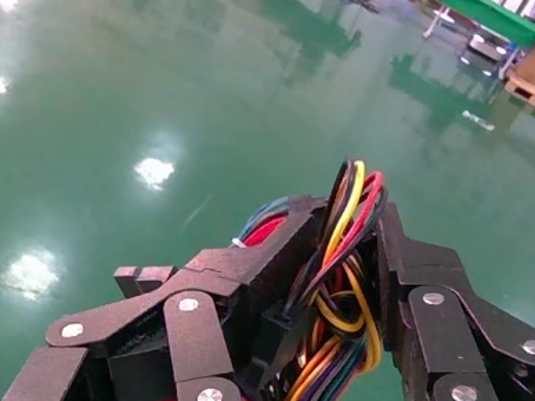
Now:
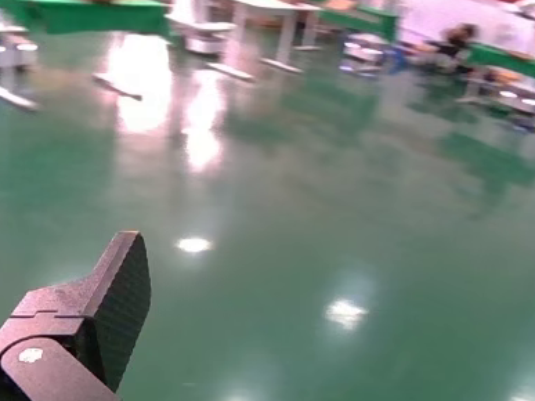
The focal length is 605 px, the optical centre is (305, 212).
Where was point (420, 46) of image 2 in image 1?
out of view
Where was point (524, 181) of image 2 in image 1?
[340, 51]
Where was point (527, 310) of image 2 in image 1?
[322, 174]
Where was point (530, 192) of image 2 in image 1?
[344, 63]
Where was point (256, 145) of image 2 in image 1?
out of view
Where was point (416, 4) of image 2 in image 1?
out of view
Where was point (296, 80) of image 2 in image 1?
out of view
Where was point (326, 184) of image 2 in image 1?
[132, 28]
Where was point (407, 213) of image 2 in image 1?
[217, 69]
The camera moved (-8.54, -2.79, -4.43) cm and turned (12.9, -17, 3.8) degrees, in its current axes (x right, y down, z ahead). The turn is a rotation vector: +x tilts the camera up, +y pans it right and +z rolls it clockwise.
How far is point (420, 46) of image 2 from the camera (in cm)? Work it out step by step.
In image 1: out of view, so can't triangulate
Depth ≈ 849.0 cm
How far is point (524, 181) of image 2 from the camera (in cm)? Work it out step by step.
In image 1: (340, 51)
Lens distortion: small
Without the rotation = (340, 51) rotated by (-12.9, 17, -3.8) degrees = (518, 178)
Parallax in x = 518 − 524 = -6 px, too small to triangulate
Depth ≈ 459.1 cm
